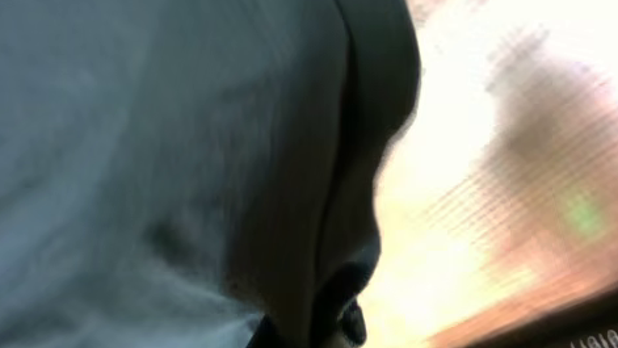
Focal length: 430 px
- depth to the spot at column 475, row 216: 17 centimeters
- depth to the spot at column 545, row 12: 11 centimeters
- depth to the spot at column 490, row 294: 20 centimeters
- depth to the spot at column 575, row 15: 11 centimeters
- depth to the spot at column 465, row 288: 20 centimeters
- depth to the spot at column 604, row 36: 11 centimeters
